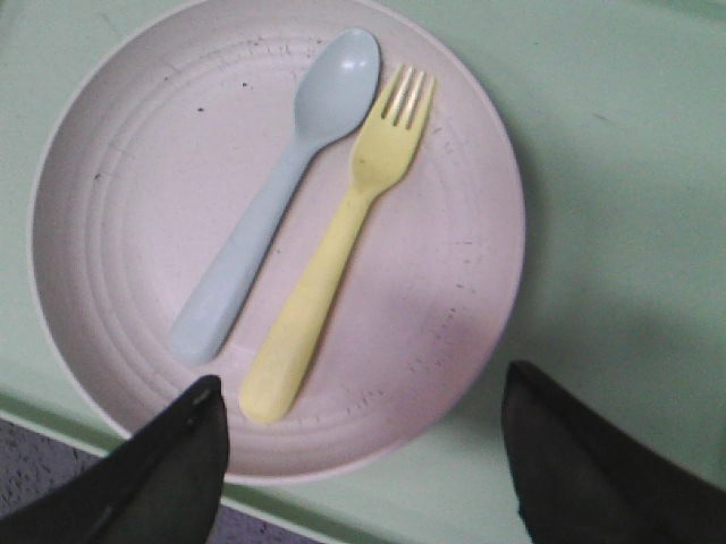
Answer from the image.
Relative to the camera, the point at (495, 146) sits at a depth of 0.220 metres.
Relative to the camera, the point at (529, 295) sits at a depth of 0.236 metres.
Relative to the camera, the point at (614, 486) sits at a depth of 0.070 metres.
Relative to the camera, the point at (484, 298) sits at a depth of 0.219 metres.
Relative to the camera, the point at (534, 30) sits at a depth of 0.252 metres.
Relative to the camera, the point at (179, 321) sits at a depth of 0.235 metres.
